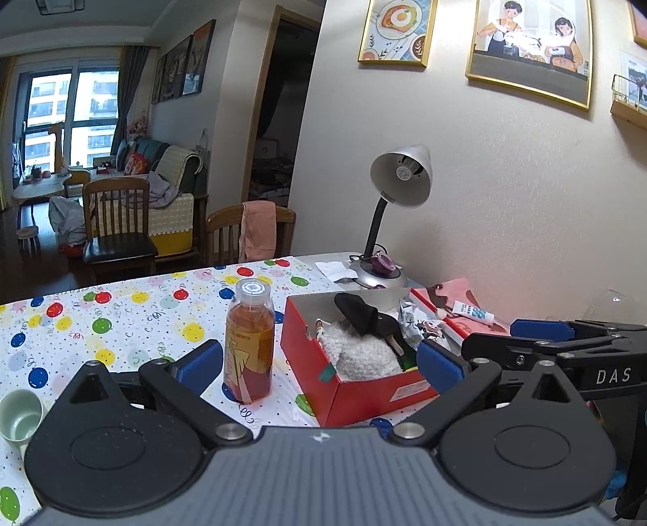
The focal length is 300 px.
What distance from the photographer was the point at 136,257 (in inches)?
55.75

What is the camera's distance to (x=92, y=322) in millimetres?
478

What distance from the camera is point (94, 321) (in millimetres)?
481

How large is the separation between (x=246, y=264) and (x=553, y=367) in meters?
0.811

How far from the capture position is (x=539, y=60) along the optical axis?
51.1 cm

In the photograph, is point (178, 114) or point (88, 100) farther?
point (88, 100)

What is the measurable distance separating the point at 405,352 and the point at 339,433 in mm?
457

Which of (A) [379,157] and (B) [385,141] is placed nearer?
(A) [379,157]

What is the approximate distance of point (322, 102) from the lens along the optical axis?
1162 mm

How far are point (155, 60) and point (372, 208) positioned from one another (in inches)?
178.31

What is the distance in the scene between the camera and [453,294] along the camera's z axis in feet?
2.683

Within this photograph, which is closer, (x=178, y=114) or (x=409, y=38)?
(x=409, y=38)

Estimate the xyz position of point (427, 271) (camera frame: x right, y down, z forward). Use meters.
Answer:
(0.353, 0.009, 0.959)

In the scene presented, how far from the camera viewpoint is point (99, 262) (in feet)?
4.215

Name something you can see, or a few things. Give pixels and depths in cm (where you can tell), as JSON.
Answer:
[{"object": "red cardboard box", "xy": [364, 395], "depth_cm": 37.9}, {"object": "green cup", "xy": [18, 419]}, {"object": "orange drink bottle", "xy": [250, 344], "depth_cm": 37.2}, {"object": "white fluffy cloth", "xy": [362, 352], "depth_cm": 43.4}, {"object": "desk lamp", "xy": [398, 202], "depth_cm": 68.3}, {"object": "cartoon-printed tissue pack", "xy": [421, 324], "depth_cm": 48.3}]

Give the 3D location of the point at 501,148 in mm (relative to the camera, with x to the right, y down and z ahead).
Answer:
(513, -342, 701)

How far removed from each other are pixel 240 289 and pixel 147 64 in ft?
16.174

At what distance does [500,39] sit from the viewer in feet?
1.875
